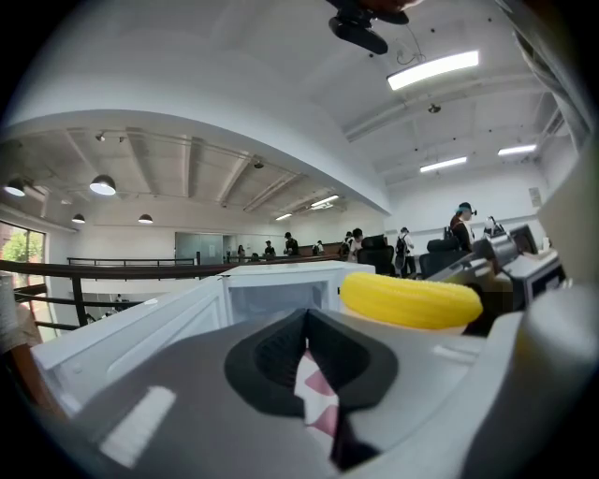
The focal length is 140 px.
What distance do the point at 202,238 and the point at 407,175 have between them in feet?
24.847

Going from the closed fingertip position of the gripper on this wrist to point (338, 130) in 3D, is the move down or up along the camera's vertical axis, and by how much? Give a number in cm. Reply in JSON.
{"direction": "up", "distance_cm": 228.0}

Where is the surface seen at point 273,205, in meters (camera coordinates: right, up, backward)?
(-1.206, 1.500, -5.895)

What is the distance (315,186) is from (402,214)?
3.173 metres

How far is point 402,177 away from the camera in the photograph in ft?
12.783

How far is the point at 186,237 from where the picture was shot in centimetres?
455.0

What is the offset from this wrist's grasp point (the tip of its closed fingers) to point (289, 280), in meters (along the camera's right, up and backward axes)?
(-0.041, -0.055, -0.262)

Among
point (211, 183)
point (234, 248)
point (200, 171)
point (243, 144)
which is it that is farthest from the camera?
point (234, 248)

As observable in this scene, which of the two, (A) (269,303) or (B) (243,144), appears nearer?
(A) (269,303)

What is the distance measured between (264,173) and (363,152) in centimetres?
286.9

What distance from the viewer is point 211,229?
4896mm

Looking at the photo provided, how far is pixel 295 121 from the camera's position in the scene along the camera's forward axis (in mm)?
1588

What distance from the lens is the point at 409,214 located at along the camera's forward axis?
405.3 cm

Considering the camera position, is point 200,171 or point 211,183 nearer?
point 200,171

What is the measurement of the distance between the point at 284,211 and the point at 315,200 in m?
1.437

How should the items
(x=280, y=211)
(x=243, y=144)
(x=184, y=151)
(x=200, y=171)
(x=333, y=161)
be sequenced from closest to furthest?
(x=243, y=144) → (x=333, y=161) → (x=184, y=151) → (x=200, y=171) → (x=280, y=211)

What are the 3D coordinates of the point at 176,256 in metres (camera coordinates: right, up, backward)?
(-4.724, -0.628, -4.276)

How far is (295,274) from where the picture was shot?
1.236 ft

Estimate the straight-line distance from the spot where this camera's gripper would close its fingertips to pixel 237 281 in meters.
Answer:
0.297

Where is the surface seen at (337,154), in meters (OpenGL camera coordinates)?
(0.617, 1.487, -2.197)

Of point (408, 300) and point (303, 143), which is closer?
point (408, 300)

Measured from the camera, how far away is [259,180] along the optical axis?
4290mm

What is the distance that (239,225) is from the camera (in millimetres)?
5419

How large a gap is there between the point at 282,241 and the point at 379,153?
4550 millimetres

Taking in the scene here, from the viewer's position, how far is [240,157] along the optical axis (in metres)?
2.869

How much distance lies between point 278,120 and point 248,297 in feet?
6.232

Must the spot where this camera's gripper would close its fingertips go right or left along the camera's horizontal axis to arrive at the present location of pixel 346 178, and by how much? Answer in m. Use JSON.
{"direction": "right", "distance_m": 0.778}
